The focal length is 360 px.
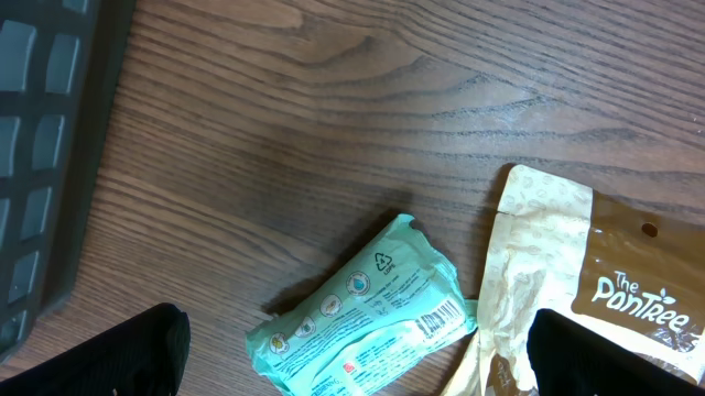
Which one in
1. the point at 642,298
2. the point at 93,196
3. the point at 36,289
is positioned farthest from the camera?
the point at 93,196

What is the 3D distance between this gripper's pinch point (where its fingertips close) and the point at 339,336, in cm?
11.2

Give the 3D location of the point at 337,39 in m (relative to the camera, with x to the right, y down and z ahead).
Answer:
(-0.009, -0.087, 0.193)

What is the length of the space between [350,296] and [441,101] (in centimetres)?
11.6

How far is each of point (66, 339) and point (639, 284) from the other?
35.8cm

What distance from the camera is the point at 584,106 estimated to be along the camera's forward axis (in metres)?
0.187

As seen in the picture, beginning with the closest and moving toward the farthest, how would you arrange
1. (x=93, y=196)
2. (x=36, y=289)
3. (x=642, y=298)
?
(x=642, y=298) < (x=36, y=289) < (x=93, y=196)

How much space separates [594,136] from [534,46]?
58 millimetres

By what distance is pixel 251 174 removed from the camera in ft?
0.701

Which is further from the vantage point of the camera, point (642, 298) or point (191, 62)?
point (191, 62)

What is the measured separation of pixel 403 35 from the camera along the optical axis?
0.190 m

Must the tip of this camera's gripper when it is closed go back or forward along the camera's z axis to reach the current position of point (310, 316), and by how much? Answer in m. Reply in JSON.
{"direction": "forward", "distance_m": 0.098}

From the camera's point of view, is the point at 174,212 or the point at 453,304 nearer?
the point at 453,304

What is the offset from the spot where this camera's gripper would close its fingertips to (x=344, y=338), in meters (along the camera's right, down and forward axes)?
(-0.005, 0.044, 0.105)

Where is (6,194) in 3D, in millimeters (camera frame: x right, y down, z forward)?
(-150, -2, 153)

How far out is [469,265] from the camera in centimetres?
21.1

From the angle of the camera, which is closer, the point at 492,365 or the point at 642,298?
the point at 642,298

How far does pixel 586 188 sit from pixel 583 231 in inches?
0.98

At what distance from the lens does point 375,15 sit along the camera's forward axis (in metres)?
0.189

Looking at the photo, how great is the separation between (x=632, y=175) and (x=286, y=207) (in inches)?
7.62

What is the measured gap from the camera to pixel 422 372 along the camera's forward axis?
8.95 inches

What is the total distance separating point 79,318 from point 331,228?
19.3cm

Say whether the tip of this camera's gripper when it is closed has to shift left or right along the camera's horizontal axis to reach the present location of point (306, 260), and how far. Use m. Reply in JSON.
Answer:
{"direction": "left", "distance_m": 0.028}

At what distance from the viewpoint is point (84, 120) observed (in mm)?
192

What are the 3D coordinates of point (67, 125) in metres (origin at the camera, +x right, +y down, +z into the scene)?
(-0.142, -0.036, 0.175)

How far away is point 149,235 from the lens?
0.751 feet

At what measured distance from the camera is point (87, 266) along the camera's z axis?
23.8 centimetres
